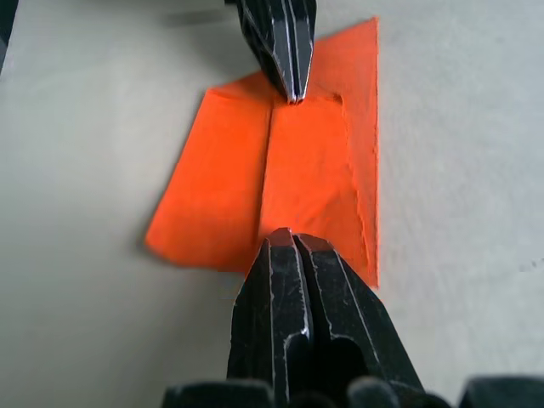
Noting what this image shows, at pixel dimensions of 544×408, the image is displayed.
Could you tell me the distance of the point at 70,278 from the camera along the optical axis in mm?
103

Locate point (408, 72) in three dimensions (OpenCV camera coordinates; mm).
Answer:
(64, -60, 154)

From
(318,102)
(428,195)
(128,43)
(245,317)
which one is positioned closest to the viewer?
(245,317)

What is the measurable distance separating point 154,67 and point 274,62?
62 millimetres

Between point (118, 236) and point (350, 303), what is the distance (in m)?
0.08

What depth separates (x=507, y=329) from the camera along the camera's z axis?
0.10m

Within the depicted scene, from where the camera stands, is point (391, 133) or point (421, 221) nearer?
point (421, 221)

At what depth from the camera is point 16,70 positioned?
0.15 meters

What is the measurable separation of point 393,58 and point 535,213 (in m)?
0.09

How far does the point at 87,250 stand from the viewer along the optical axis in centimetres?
10.8

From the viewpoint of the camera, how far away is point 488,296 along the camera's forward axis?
3.96 inches

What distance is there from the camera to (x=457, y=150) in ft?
0.43

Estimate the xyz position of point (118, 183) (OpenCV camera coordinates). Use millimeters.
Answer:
(-56, -7, 122)

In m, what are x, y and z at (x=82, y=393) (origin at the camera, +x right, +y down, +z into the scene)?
(-0.050, 0.051, 0.087)

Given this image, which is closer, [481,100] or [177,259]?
[177,259]

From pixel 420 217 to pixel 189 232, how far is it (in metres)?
0.08

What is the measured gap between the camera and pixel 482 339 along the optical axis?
94mm

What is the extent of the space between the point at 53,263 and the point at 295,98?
0.338 feet

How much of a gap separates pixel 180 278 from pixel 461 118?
0.13 m

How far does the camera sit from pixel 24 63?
0.16 metres

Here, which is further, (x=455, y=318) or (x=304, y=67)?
(x=304, y=67)

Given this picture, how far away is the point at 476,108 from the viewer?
0.466ft

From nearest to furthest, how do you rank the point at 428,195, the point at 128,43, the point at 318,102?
1. the point at 428,195
2. the point at 318,102
3. the point at 128,43
